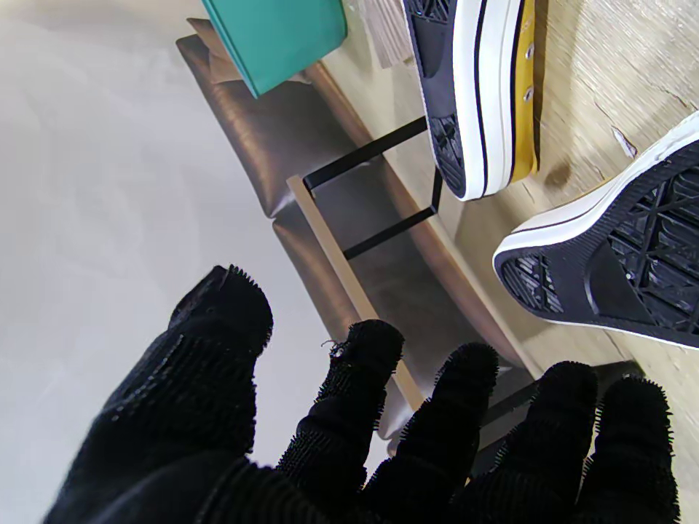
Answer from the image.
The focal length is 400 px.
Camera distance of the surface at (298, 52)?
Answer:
In this image, the depth of the surface at (298, 52) is roughly 54.5 centimetres.
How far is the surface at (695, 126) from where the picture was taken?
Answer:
The camera is separated from the surface at (695, 126) by 11.4 centimetres.
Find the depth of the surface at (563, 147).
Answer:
The depth of the surface at (563, 147) is 24.5 centimetres.
